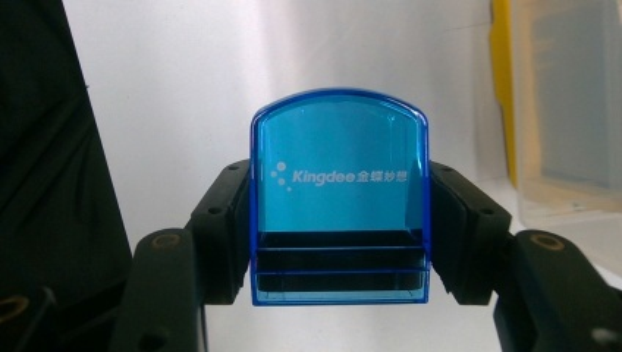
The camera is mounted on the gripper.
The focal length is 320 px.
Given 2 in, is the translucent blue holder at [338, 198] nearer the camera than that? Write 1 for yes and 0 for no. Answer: 0
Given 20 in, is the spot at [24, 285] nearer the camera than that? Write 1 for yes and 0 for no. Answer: 1
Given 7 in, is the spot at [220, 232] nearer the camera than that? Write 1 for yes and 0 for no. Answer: 1
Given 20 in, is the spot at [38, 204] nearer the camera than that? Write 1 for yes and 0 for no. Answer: 1
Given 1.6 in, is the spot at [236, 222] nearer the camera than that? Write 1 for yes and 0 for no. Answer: 0
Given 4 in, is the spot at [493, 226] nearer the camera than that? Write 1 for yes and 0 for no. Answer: 1
